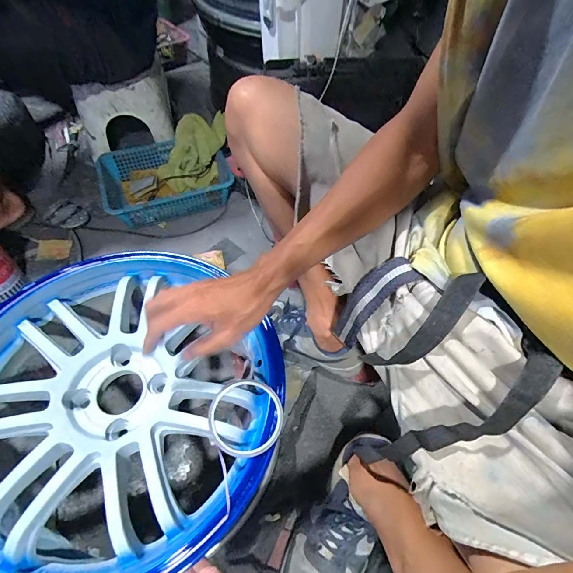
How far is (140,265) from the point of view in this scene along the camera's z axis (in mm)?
539

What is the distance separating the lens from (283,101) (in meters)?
0.463

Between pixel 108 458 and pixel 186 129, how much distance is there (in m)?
0.723

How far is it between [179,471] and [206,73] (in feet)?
4.036

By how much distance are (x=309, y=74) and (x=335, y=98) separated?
2.55 inches

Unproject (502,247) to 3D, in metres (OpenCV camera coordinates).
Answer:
(0.181, -0.033, 0.281)

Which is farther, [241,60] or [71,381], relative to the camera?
[241,60]

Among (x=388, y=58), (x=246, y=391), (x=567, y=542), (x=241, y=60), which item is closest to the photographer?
(x=567, y=542)

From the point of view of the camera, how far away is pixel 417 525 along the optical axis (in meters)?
0.377

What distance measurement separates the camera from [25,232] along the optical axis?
747 mm

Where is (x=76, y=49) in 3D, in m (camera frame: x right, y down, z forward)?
(-0.367, -0.415, 0.587)

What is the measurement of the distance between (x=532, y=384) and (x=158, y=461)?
39.1 cm

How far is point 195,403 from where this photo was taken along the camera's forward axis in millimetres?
451

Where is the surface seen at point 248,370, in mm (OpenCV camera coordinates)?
(-66, 146, 584)

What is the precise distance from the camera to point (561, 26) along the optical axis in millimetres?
197

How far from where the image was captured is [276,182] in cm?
48.1

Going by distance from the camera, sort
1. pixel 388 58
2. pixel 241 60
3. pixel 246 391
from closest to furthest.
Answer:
1. pixel 246 391
2. pixel 388 58
3. pixel 241 60

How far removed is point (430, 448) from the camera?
12.68 inches

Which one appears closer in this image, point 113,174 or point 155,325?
point 155,325

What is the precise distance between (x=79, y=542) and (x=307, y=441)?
1.193ft

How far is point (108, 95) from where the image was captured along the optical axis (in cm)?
75.2

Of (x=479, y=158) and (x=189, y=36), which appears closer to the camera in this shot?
(x=479, y=158)

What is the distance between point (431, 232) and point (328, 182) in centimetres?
14.5
